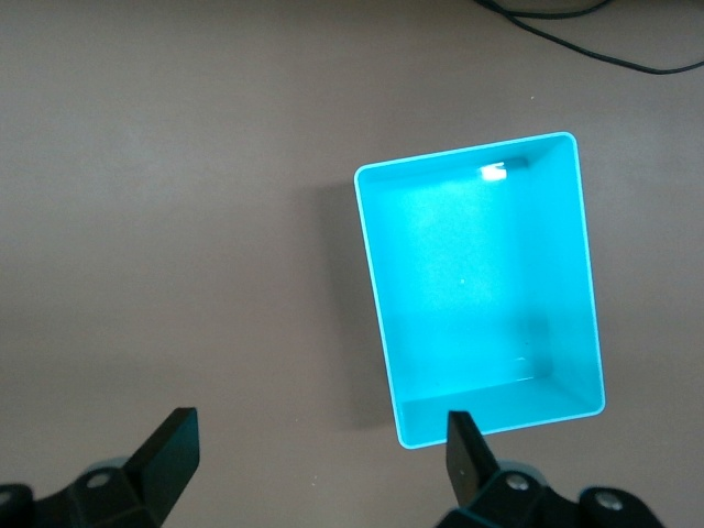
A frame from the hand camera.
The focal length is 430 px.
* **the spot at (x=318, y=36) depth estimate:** 52.7 centimetres.
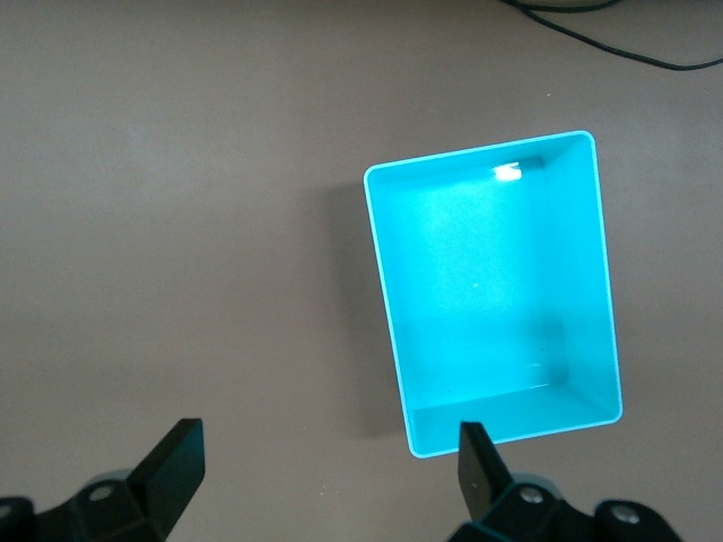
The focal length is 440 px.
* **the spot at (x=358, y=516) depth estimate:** 59.2 centimetres.
